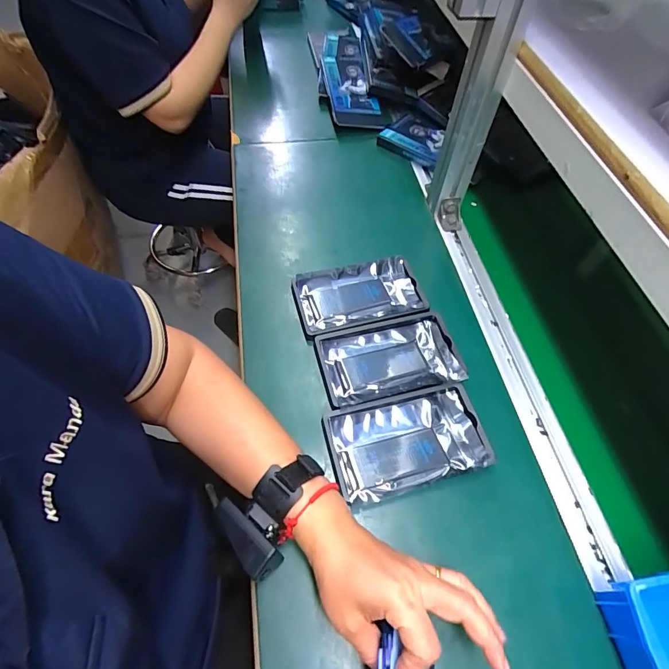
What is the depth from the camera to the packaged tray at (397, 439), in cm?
41.7
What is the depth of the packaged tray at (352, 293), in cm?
52.2
